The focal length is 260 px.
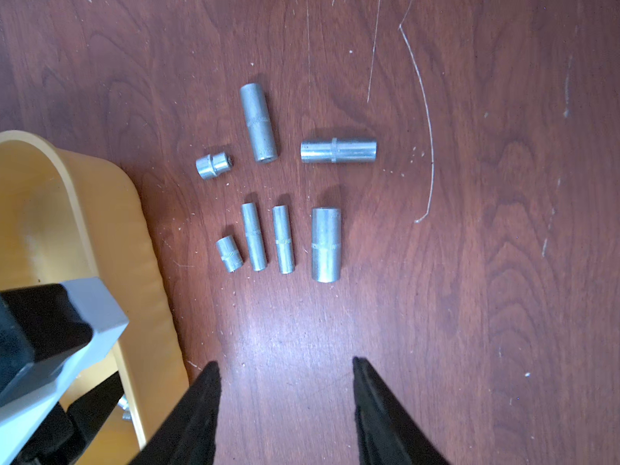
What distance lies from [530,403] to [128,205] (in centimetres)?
30.3

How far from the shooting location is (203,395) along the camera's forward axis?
0.250 feet

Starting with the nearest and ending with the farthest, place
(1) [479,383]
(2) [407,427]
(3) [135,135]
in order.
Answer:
(2) [407,427], (1) [479,383], (3) [135,135]

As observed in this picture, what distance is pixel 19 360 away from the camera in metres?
0.094

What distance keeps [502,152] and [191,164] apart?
0.688 feet

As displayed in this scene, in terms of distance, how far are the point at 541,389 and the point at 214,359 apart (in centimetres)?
22.8

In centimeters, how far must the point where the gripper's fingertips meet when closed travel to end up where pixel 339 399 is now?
12.6

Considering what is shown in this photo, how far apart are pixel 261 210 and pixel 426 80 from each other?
132 millimetres

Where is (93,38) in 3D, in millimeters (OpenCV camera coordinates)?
(-179, -150, 200)

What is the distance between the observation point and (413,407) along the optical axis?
0.190 meters

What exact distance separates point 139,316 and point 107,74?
0.605 feet

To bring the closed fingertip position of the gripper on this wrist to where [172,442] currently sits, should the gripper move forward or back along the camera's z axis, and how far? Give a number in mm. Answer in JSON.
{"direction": "back", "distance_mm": 36}

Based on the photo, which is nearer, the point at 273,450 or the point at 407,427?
the point at 407,427

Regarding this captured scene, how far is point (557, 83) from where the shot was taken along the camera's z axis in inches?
6.01

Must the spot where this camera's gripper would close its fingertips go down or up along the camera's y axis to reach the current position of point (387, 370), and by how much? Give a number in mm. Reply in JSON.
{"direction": "down", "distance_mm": 42}

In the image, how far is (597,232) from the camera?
159 mm

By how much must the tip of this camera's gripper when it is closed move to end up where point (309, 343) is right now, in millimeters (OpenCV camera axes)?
(5, 28, 102)

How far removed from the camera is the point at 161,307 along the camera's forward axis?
199 mm

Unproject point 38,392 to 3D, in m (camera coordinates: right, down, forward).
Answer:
(-0.117, 0.065, 0.105)

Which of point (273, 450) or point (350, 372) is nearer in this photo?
point (350, 372)

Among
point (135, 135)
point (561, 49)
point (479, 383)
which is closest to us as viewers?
point (561, 49)

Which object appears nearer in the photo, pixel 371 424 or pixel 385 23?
pixel 371 424

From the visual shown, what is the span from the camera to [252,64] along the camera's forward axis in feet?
0.592

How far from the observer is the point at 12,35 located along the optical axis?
0.213m

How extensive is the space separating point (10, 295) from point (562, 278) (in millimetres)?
279

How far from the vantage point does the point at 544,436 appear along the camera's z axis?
178mm

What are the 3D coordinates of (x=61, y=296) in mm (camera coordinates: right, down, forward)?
(-118, 28, 115)
